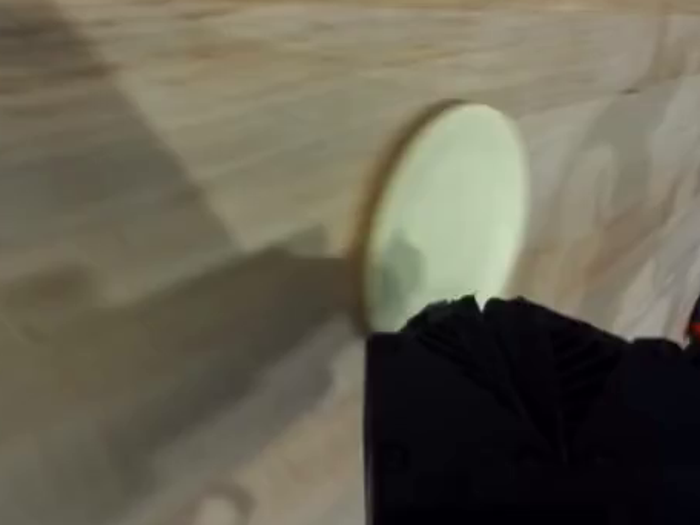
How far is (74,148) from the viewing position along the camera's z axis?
0.398ft

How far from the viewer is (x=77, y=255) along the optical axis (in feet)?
0.416

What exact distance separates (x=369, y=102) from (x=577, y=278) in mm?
270

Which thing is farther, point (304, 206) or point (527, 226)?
point (527, 226)

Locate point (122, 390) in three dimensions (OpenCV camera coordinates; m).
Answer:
(-0.058, 0.033, 0.143)

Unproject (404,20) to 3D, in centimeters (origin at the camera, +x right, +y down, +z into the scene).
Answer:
(1.8, -8.1, 18.9)

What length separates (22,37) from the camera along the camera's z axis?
0.110m

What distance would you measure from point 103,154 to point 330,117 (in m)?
0.073

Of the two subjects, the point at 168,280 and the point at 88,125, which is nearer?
the point at 88,125

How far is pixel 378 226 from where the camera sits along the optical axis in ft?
0.646

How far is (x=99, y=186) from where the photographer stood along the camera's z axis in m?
0.127

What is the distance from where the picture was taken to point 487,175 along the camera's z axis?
0.798 ft

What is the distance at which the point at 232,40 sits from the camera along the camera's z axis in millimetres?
143

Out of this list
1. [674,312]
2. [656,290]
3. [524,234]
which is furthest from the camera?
[674,312]

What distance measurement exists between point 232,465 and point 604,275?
1.172 ft

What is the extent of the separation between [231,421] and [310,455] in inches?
1.97

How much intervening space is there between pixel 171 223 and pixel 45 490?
71 mm

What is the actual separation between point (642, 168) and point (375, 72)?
1.093 feet

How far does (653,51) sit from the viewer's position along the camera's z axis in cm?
37.9

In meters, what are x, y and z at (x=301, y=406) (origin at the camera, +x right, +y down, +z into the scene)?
(-0.017, 0.052, 0.200)

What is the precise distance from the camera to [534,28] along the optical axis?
25.4 centimetres

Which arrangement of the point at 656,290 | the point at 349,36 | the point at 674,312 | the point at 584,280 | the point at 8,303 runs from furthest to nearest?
the point at 674,312
the point at 656,290
the point at 584,280
the point at 349,36
the point at 8,303

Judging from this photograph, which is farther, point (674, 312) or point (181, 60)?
point (674, 312)
